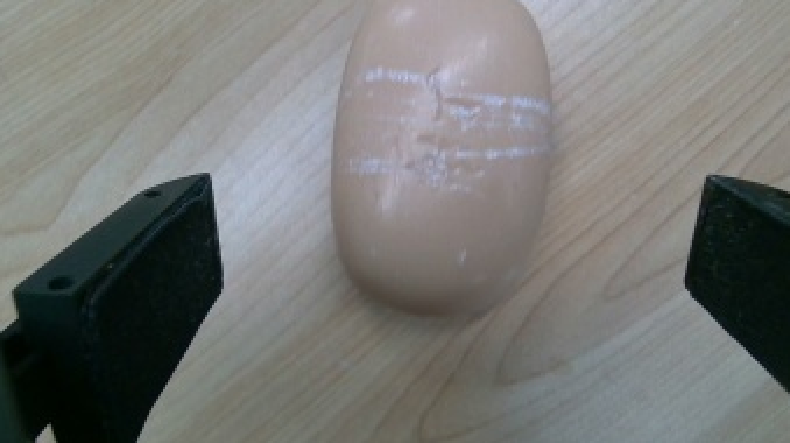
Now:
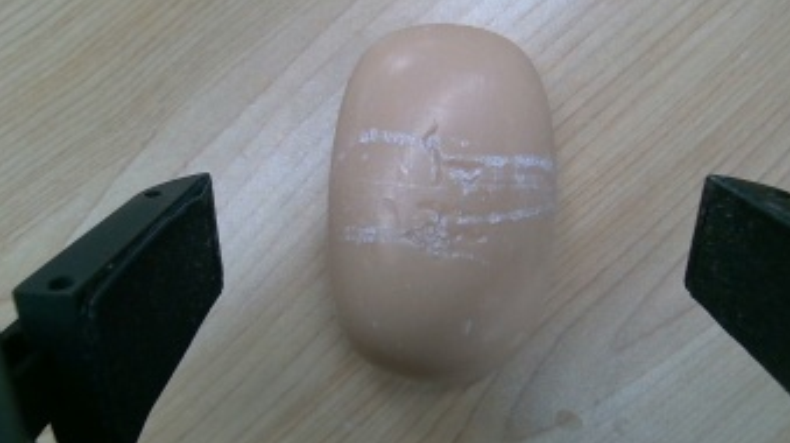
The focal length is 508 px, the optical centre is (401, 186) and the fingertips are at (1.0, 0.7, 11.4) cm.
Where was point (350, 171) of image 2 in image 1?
[356, 108]
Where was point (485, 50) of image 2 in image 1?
[489, 1]
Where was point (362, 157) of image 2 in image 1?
[367, 94]
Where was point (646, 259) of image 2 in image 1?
[638, 213]
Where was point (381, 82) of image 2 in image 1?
[388, 26]
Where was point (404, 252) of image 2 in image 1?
[404, 183]
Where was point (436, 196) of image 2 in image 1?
[437, 131]
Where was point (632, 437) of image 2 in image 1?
[620, 384]
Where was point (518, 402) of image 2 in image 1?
[510, 346]
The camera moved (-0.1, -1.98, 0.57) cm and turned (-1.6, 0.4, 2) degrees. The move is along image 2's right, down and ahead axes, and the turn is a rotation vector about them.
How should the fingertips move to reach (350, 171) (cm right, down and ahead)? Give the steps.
In image 1: (356, 108)
Lens distortion: small
Corrected for the turn = (356, 108) rotated by (1.6, -0.4, -2) degrees = (349, 95)
Parallax in y = 95 − 171 = -76 px
Pixels from centre = 95 − 186 = -91 px
Depth = (focal length × move down − pixels from centre × move ahead) / parallax = (508 × (-1.98) − (-91) × 0.57) / (-76) = (-1005.84 − (-51.87)) / (-76) = -953.97 / (-76) = 12.6 cm
Right of the camera = (x − centre x) × depth / focal length = (350 − 401) × 12.6 / 508 = -1.3 cm
Down from the camera = (y − centre y) × depth / focal length = (171 − 186) × 12.6 / 508 = -0.4 cm
Offset = (right, down, depth) − fingertips = (-1.3, -0.4, 12.6) − (1.0, 0.7, 11.4) = (-2.3, -1.1, 1.2) cm
Would the fingertips close on that exact spot? no
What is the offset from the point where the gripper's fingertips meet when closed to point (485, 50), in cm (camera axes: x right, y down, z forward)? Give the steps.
In image 1: (489, 1)
Lens distortion: small
Corrected for the turn = (489, 1) rotated by (1.6, -0.4, -2) degrees = (479, -18)
Parallax in y = -18 − 50 = -68 px
Pixels from centre = -18 − 186 = -204 px
Depth = (focal length × move down − pixels from centre × move ahead) / parallax = (508 × (-1.98) − (-204) × 0.57) / (-68) = (-1005.84 − (-116.28)) / (-68) = -889.56 / (-68) = 13.1 cm
Right of the camera = (x − centre x) × depth / focal length = (485 − 401) × 13.1 / 508 = 2.2 cm
Down from the camera = (y − centre y) × depth / focal length = (50 − 186) × 13.1 / 508 = -3.5 cm
Offset = (right, down, depth) − fingertips = (2.2, -3.5, 13.1) − (1.0, 0.7, 11.4) = (1.2, -4.2, 1.7) cm
Would the fingertips close on that exact spot? no
